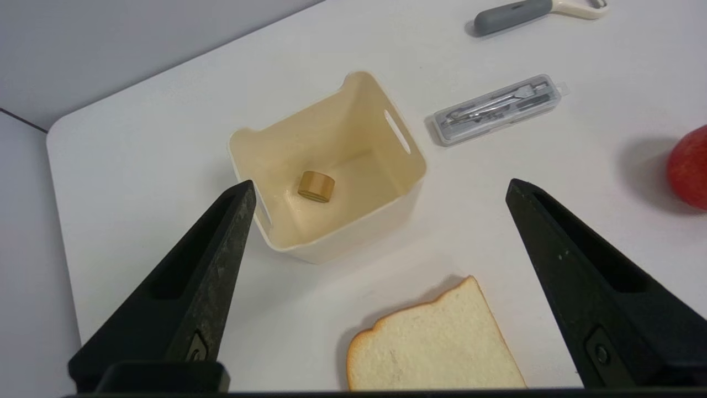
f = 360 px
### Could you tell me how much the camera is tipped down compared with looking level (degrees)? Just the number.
71

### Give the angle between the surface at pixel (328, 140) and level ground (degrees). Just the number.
88

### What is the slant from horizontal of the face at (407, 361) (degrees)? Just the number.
2

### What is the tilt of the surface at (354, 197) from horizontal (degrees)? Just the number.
2

